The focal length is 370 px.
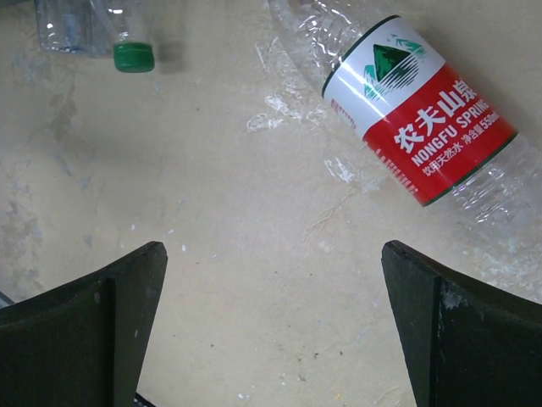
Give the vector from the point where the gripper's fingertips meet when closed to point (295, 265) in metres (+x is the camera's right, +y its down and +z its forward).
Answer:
(0.020, 0.035, 0.162)

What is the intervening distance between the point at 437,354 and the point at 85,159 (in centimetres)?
41.4

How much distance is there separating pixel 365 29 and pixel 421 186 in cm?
12.0

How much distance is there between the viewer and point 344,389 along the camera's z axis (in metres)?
0.314

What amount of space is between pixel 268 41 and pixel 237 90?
0.045 metres

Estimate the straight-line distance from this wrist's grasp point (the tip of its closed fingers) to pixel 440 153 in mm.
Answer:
101

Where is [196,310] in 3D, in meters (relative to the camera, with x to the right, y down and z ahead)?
(-0.078, 0.112, 0.380)

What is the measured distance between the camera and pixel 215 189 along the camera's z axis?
334 millimetres

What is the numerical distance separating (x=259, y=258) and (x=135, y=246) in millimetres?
159

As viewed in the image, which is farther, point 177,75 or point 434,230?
point 177,75

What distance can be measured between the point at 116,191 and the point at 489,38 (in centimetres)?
36.1

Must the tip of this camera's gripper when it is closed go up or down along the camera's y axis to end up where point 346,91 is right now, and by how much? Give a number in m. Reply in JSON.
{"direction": "up", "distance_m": 0.080}

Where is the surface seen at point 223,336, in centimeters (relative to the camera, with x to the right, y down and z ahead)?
(-4.9, 13.4, 36.9)

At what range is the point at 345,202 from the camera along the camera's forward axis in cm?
27.8

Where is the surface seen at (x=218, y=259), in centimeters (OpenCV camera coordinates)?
(-5.1, 5.4, 35.1)

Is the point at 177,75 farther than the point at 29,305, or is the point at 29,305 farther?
the point at 177,75

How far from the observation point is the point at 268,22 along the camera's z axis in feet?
0.910

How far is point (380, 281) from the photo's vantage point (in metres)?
0.278

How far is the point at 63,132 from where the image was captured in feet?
1.380

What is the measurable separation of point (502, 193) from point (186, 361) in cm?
35.0

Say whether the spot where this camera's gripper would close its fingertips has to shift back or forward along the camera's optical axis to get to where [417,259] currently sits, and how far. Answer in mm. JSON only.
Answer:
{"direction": "back", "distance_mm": 33}

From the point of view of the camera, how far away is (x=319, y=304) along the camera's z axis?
1.010ft

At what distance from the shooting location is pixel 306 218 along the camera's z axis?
0.297 meters

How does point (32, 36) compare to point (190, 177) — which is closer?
point (190, 177)

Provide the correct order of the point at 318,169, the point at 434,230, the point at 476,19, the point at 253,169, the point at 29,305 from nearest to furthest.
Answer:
the point at 29,305 < the point at 476,19 < the point at 434,230 < the point at 318,169 < the point at 253,169

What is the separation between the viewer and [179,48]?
0.321m

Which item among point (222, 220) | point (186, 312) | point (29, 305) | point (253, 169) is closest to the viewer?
point (29, 305)
